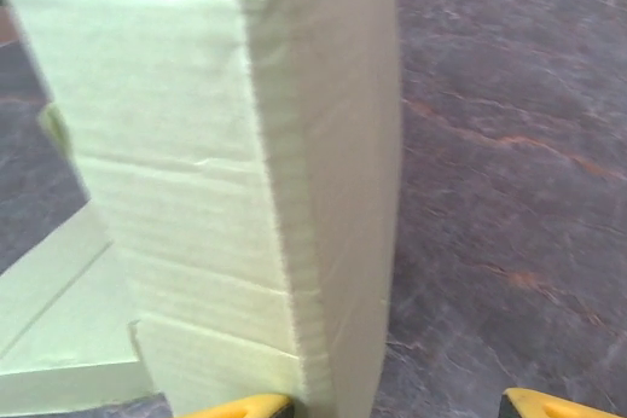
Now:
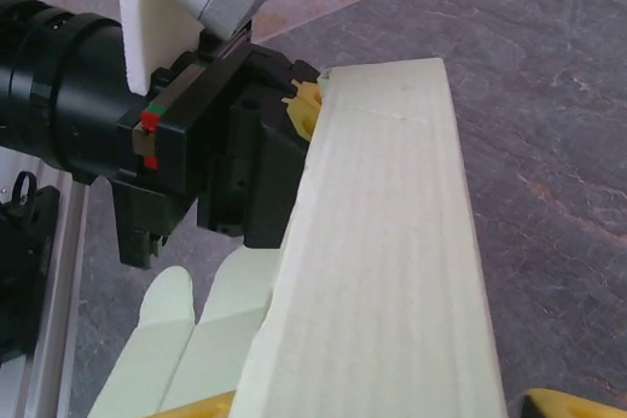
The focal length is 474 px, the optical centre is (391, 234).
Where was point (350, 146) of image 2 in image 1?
out of view
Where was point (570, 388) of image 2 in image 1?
[464, 277]
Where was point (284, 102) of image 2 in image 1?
out of view
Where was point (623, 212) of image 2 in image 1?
[499, 118]
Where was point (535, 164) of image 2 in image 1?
[415, 87]
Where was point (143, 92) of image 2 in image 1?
out of view
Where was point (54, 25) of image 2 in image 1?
moved
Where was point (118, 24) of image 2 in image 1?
out of view
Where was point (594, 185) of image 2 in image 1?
[471, 99]
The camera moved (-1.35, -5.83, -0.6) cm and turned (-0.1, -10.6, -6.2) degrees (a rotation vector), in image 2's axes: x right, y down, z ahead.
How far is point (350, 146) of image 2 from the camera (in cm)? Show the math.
Same point in image 1: out of view, so can't triangulate
Depth by eye ~ 12.0 cm
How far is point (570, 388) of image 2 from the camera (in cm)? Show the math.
Same point in image 1: (464, 277)
Lens distortion: small
With the camera's turn undone = (464, 277) rotated by (0.1, 10.6, 6.2) degrees = (552, 291)
Shift in y = 291 - 388 = -97 px
Pixels from centre = 291 - 234 = 57 px
Depth = (focal length * move down - pixels from centre * move ahead) / shift = (474 * (-5.83) - 57 * (-0.6)) / (-97) = (-2763.42 - (-34.2)) / (-97) = -2729.22 / (-97) = 28.1 cm
